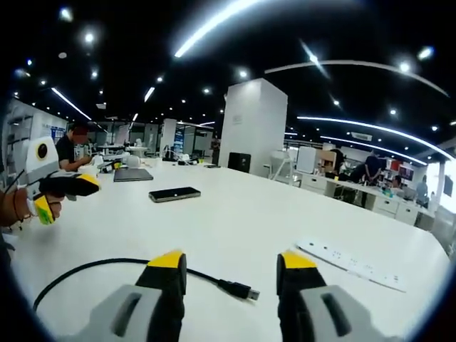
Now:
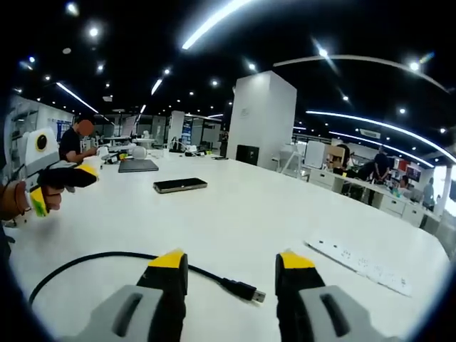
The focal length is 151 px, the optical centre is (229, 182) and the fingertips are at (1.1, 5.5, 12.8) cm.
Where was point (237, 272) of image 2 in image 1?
[233, 272]
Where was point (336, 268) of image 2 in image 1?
[326, 268]
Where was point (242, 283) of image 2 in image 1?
[237, 284]
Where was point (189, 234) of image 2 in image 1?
[185, 240]
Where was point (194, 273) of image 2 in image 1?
[192, 276]
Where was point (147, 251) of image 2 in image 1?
[145, 257]
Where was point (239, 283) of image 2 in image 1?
[235, 283]
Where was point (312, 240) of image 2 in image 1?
[303, 242]
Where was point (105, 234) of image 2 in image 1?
[104, 242]
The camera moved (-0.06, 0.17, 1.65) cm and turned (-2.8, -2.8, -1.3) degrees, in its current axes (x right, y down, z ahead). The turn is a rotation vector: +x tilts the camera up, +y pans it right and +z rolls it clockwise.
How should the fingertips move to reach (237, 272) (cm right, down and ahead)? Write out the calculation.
In image 1: (233, 272)
Lens distortion: too large to triangulate
Depth by eye ≈ 17.2 cm
Right of the camera ≈ 1.1 cm
Down from the camera ≈ 11.8 cm
Offset = (right, down, depth) - fingertips = (1.1, 11.8, 17.2) - (1.1, 5.5, 12.8) = (0.0, 6.3, 4.4) cm
Would closing now pinch that exact spot? no
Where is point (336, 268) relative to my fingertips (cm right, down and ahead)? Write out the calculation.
In image 1: (326, 268)
Lens distortion: too large to triangulate
Depth by eye ≈ 16.7 cm
Right of the camera ≈ 17.4 cm
Down from the camera ≈ 14.1 cm
Offset = (right, down, depth) - fingertips = (17.4, 14.1, 16.7) - (1.1, 5.5, 12.8) = (16.3, 8.6, 3.9) cm
Would closing now pinch that exact spot? no
